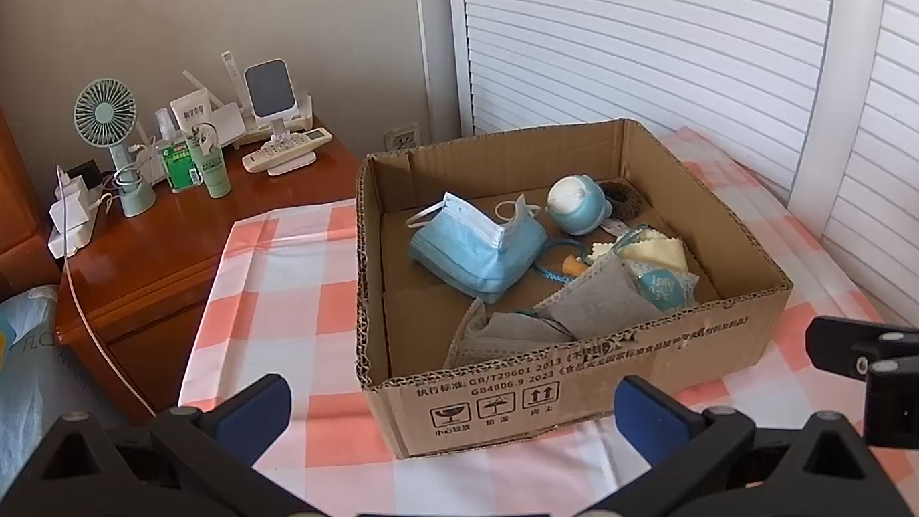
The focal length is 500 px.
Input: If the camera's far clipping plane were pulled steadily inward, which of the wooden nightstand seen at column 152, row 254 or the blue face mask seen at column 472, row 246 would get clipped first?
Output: the wooden nightstand
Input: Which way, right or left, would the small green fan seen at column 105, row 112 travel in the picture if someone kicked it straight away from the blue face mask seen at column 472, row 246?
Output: left
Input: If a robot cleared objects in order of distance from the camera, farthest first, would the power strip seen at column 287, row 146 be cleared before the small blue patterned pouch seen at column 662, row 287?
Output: yes
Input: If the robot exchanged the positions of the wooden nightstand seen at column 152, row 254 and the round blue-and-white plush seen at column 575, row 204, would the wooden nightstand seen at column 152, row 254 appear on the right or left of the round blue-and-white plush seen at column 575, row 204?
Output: right
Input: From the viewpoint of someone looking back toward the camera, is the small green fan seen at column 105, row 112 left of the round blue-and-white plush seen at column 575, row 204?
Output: no
